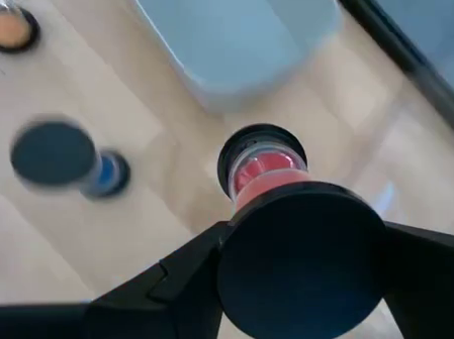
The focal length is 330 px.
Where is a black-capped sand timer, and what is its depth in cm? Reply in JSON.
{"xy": [56, 157], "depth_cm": 20.1}
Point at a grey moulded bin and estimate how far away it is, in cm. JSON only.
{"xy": [238, 41], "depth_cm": 33.7}
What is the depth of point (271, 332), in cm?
8.8
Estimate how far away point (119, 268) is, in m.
0.287
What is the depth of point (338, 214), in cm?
8.4
